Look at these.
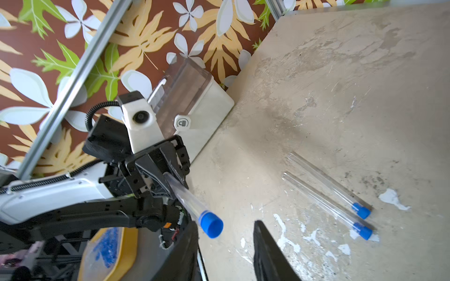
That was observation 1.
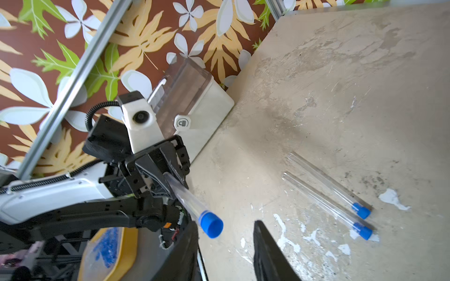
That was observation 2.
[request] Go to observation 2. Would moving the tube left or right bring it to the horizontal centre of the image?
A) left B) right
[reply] A) left
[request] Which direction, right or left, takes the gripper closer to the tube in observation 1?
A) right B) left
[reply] A) right
